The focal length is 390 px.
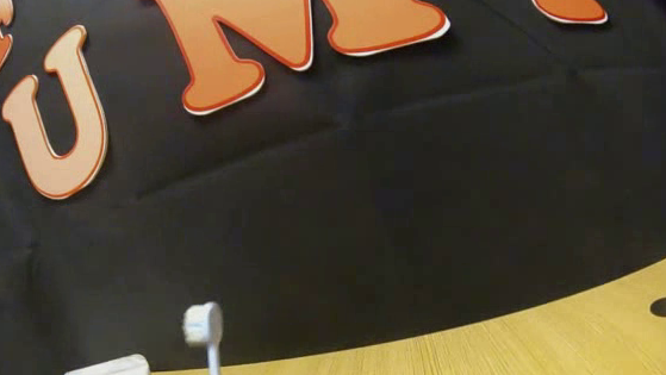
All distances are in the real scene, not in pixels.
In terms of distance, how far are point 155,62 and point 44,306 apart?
0.60 m

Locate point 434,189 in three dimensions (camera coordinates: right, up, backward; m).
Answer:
(0.127, 0.002, -0.467)

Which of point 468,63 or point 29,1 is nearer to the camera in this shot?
point 468,63

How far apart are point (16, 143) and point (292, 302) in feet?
2.19

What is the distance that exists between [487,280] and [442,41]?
33.6cm

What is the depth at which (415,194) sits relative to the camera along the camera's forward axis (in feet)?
1.55

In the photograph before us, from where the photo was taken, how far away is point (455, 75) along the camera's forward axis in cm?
44.9

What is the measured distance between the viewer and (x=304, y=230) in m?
0.50

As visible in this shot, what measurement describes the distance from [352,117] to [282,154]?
0.11m

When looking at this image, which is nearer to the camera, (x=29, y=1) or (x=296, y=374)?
(x=296, y=374)

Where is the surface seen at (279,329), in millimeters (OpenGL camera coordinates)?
(-70, -232, -519)

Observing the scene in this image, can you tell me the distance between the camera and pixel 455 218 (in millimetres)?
465

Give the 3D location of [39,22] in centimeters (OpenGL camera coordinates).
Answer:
(-53.5, 44.5, -56.1)

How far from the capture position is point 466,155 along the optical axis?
1.499 feet

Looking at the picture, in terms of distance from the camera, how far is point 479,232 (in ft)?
1.51

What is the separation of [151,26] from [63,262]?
20.67 inches

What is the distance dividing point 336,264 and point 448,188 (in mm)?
185

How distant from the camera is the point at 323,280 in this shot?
503 mm

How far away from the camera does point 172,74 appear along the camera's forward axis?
1.697 ft

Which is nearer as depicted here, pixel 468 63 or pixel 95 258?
pixel 468 63

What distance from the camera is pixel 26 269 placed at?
1.919 feet
